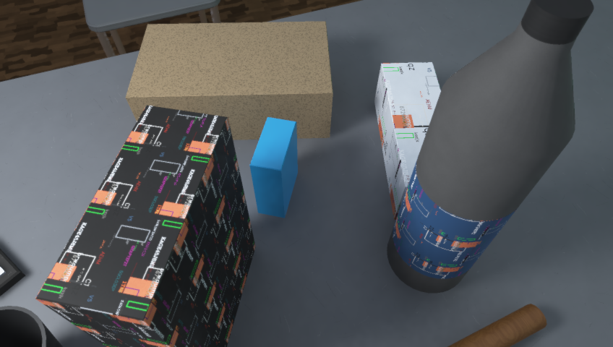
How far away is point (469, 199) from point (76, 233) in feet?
0.85

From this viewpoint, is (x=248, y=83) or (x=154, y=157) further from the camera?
(x=248, y=83)

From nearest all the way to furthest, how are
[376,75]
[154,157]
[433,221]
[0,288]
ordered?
[154,157] < [433,221] < [0,288] < [376,75]

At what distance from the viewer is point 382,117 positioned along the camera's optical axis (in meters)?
0.56

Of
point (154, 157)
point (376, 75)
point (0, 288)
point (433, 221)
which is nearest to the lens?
point (154, 157)

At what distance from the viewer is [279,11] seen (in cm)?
217.8

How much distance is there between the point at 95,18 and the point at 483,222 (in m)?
1.44

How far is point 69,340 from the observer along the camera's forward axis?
423 mm

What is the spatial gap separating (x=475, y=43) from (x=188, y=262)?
0.61 m

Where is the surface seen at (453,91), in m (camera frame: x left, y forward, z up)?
(-0.097, 0.281, 0.054)

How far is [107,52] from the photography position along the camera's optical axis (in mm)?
1445

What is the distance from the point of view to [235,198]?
36.3 centimetres

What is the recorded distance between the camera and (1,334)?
14.97 inches

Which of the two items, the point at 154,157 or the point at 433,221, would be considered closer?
the point at 154,157

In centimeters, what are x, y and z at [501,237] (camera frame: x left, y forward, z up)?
(-22.3, 49.0, -7.3)

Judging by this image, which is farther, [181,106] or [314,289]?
[181,106]

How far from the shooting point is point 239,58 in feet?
1.78

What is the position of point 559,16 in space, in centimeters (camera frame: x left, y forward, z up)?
(-12.8, 21.7, 7.9)

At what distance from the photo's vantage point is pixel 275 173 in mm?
431

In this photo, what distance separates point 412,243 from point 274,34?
338 mm

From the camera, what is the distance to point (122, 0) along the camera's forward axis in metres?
1.44

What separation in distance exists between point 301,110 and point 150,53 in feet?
0.69

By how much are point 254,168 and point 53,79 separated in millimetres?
411
